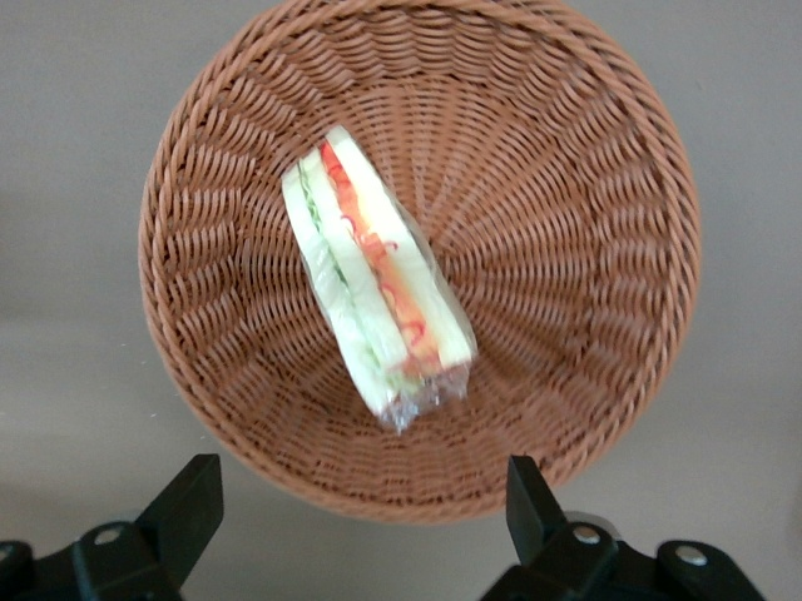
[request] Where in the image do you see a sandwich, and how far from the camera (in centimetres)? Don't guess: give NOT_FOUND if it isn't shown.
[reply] 376,296, 20.2 cm
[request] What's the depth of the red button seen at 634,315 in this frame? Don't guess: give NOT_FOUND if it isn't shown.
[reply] NOT_FOUND
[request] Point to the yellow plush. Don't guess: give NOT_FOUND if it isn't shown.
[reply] NOT_FOUND
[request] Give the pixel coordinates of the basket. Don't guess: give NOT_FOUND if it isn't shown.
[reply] 564,251
